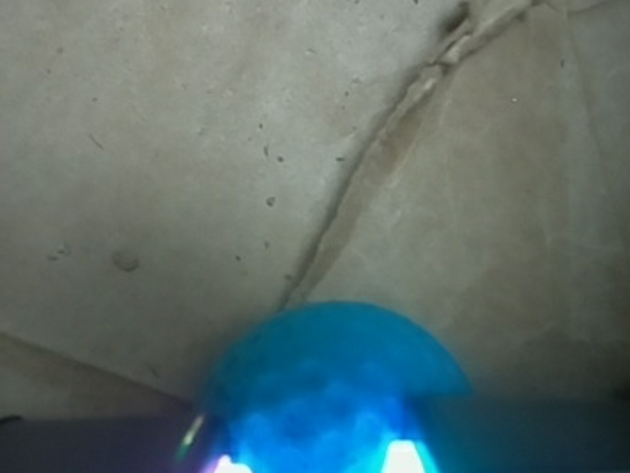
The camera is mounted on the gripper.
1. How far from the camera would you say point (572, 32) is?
Around 8.7 cm
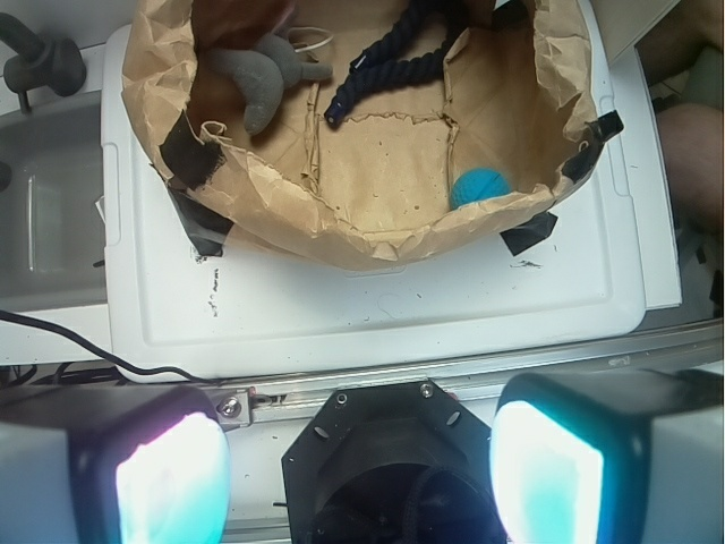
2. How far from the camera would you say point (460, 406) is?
Around 26.4 cm
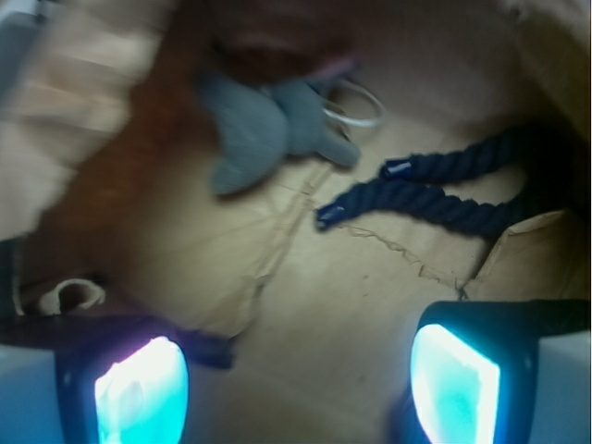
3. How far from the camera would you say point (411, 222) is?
Around 17.3 cm
